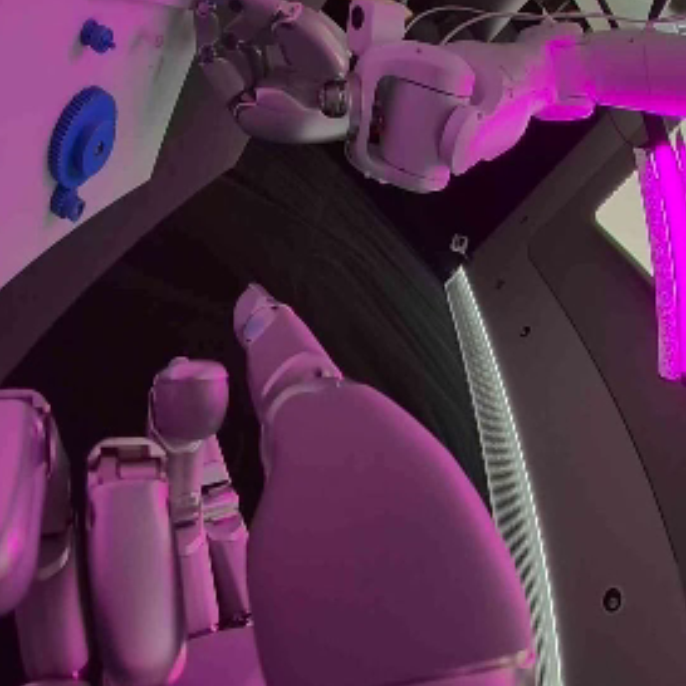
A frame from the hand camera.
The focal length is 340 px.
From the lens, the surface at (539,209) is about 2.7 meters away.
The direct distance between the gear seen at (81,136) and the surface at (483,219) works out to 3.5 meters.
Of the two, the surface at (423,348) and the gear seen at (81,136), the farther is the surface at (423,348).
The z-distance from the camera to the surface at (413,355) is 1.9 meters.
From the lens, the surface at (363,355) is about 1.4 meters away.
